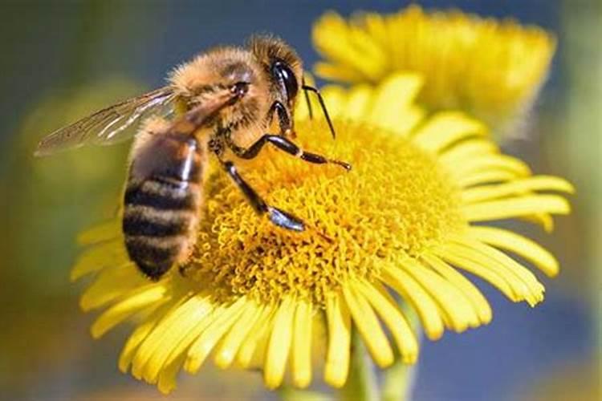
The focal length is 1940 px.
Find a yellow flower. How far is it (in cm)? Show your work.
Position in the image: (337, 252)
Edges: (92, 332), (562, 180)
Size in pixels = sqrt((562 - 92)^2 + (332 - 180)^2) = 494 px
True size ≈ 2.2 cm
Distance from the camera = focal length * true size / size in pixels = 1940 * 2.2 / 494 = 8.6 cm
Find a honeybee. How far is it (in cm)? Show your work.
Position in the image: (194, 132)
Edges: (122, 216), (298, 58)
Size in pixels = sqrt((298 - 122)^2 + (216 - 58)^2) = 237 px
True size ≈ 1.0 cm
Distance from the camera = focal length * true size / size in pixels = 1940 * 1.0 / 237 = 8.2 cm
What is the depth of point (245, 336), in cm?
8.3
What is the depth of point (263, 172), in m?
0.087
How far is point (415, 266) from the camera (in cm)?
8.6
